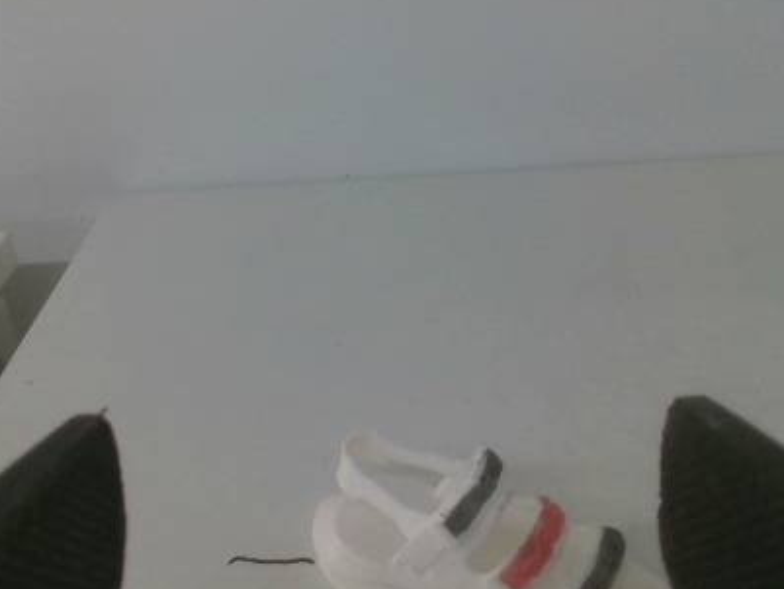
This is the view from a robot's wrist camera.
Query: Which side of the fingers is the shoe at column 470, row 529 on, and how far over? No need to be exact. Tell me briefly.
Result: Just about 3 cm to the right.
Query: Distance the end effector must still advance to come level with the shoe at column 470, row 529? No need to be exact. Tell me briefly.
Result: Estimated 13 cm.
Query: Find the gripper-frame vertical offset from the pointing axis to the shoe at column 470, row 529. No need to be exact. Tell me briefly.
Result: Just 12 cm down.
